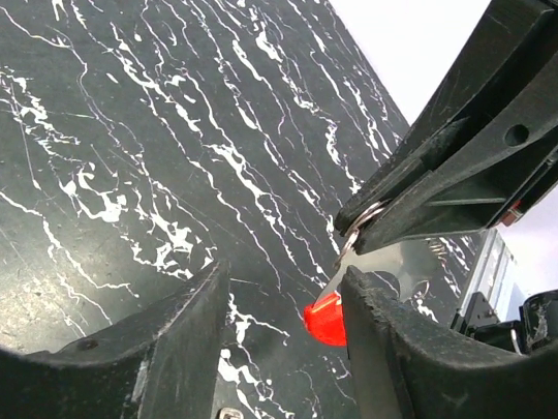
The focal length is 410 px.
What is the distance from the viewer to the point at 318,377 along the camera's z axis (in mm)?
338

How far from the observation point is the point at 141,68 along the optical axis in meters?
0.352

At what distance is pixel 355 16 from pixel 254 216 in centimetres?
48.3

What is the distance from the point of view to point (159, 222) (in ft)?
0.993

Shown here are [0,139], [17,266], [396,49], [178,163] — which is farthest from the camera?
[396,49]

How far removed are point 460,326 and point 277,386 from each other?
32.2 cm

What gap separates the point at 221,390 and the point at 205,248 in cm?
10.5

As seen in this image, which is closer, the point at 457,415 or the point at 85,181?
the point at 457,415

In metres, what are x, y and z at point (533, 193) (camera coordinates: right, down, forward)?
(0.128, -0.008, 0.199)

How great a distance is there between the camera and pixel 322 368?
13.54 inches

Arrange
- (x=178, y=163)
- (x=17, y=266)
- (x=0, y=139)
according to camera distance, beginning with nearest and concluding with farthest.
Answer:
(x=17, y=266) < (x=0, y=139) < (x=178, y=163)

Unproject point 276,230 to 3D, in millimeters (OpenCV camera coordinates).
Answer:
(-2, 19, 377)

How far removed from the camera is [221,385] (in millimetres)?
280

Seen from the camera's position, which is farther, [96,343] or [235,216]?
[235,216]

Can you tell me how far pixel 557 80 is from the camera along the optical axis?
153 mm

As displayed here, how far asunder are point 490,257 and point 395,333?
68.2 centimetres

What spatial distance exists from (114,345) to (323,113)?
1.550 ft

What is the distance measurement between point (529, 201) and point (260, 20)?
411 mm

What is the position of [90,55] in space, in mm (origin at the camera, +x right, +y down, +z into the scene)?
(-149, -121, 325)

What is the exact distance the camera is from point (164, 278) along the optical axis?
28.7cm

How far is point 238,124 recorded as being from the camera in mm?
403

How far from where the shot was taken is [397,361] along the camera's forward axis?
7.3 cm

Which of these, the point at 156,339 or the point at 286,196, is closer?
the point at 156,339
